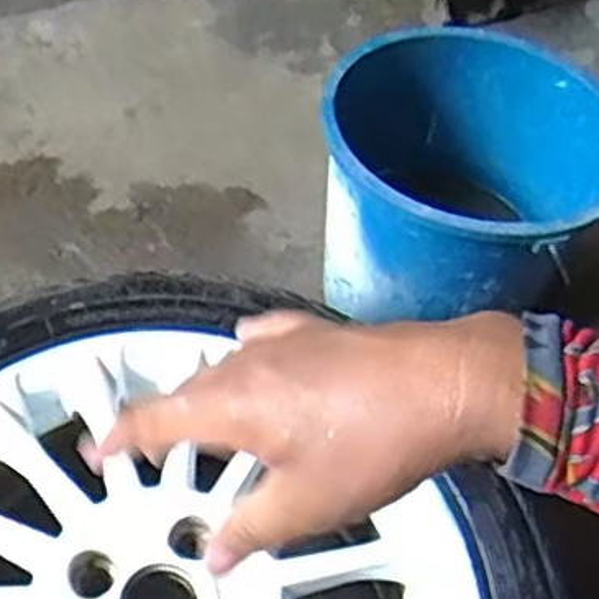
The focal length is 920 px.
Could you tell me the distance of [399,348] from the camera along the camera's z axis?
328mm

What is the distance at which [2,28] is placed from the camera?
1.29m

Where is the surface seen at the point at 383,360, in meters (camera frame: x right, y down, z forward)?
(0.029, 0.021, 0.326)

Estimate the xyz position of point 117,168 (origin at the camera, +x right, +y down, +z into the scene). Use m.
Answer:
(-0.229, -0.165, 1.141)

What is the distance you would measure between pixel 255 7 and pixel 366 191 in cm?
69.0

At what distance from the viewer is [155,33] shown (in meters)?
1.31

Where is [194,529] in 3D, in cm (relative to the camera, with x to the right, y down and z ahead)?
(-7.7, 16.6, 66.7)

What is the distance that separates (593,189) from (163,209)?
19.13 inches

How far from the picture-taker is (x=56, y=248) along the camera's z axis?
3.392ft

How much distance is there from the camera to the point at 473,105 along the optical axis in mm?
960

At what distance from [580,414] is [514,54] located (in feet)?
2.29

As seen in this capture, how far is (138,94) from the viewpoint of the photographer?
4.012ft

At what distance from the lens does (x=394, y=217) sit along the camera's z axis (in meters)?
0.82

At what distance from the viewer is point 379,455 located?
31.9 cm

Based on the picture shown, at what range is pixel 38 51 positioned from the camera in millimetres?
1260

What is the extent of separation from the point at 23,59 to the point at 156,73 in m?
0.18

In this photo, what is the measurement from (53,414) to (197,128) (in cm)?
57.1

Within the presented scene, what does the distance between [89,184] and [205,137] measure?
16.8 cm
